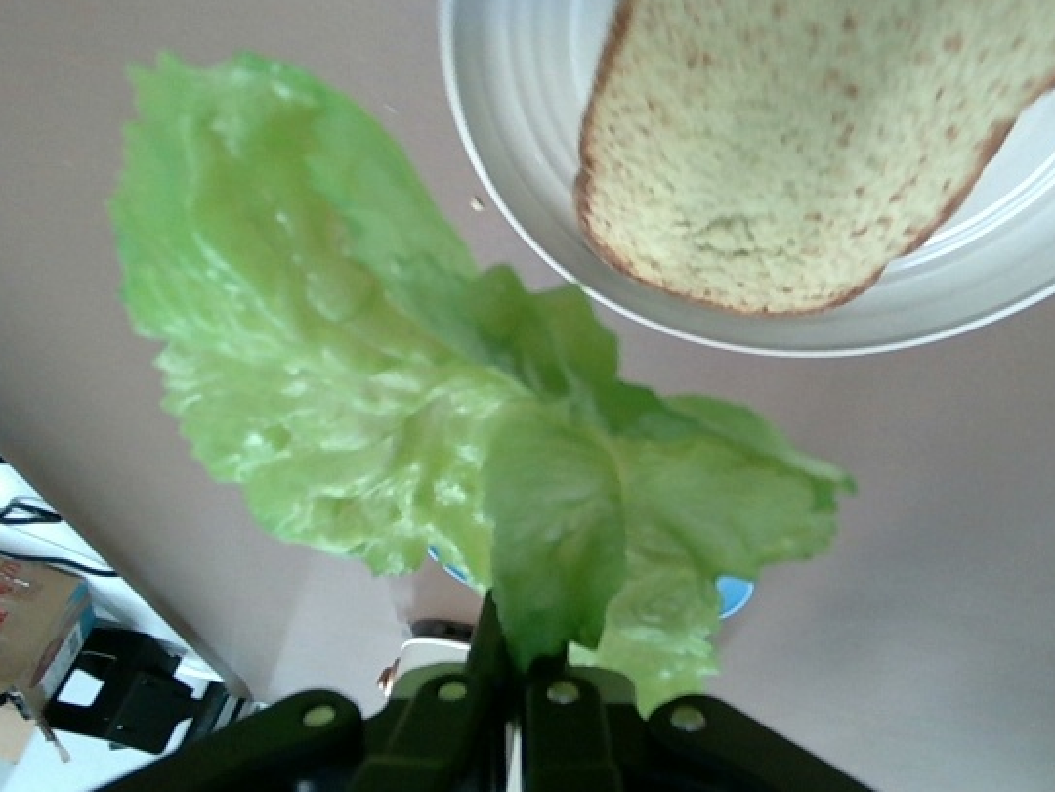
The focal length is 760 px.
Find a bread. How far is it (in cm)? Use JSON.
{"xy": [821, 63], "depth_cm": 17.8}
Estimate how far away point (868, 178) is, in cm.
19.8
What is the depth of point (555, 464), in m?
0.153
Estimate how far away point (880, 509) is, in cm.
37.9
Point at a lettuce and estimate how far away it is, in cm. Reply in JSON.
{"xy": [395, 401], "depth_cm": 15.1}
